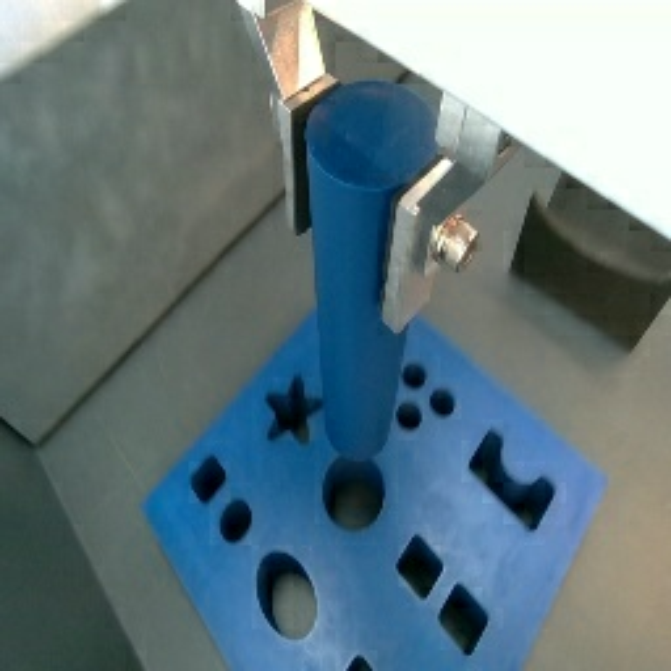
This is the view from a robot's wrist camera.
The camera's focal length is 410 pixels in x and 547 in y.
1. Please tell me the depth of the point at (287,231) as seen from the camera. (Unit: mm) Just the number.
471
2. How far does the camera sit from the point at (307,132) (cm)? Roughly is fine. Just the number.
13
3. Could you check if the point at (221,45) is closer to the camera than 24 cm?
no
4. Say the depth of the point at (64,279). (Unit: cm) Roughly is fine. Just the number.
38
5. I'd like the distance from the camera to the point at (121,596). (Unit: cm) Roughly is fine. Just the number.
31
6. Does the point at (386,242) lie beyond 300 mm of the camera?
no
